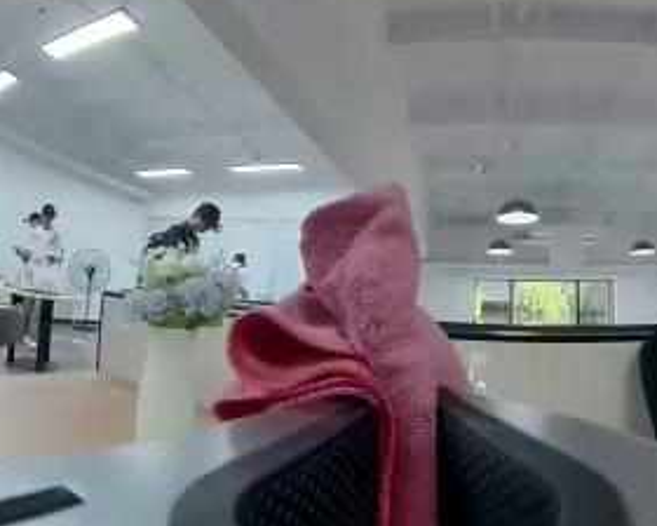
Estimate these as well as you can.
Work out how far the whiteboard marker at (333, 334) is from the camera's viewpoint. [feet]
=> Not in view
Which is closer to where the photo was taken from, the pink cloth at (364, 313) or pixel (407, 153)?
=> The pink cloth at (364, 313)
